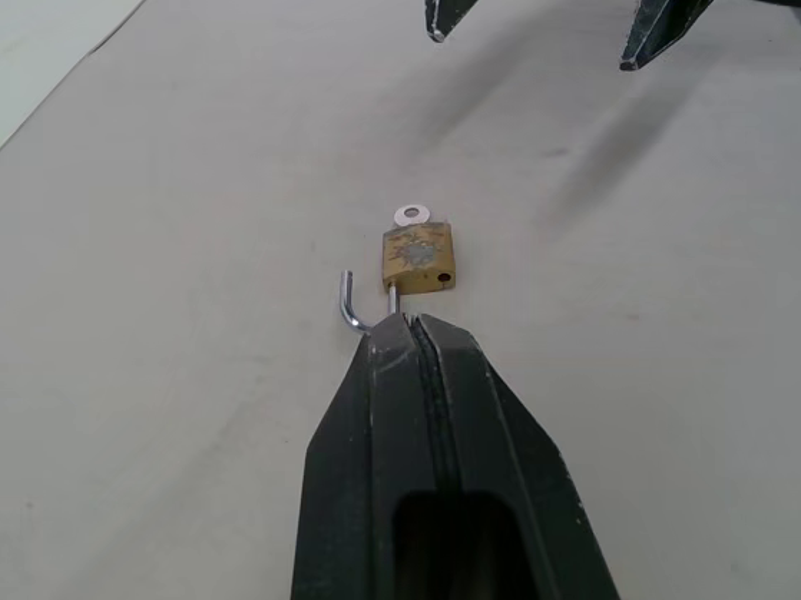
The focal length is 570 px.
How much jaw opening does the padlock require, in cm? 2.2 cm
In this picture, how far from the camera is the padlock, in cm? 17.1 cm
